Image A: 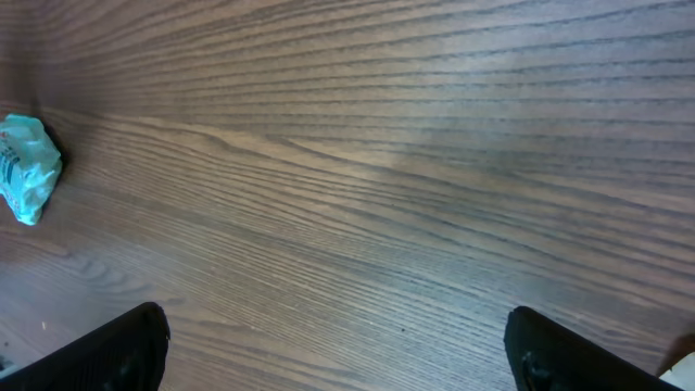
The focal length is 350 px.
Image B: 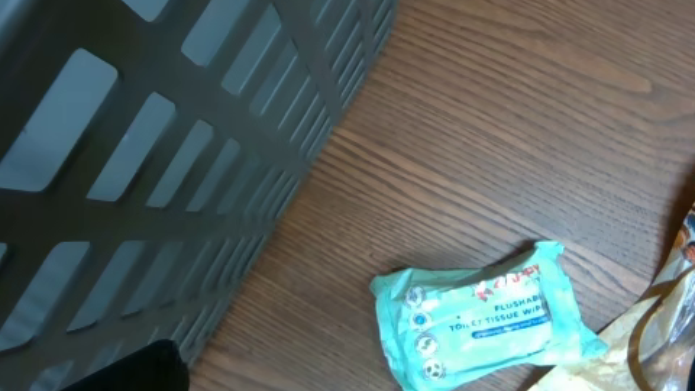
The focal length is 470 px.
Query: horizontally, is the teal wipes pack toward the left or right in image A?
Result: left
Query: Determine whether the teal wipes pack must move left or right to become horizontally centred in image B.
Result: left
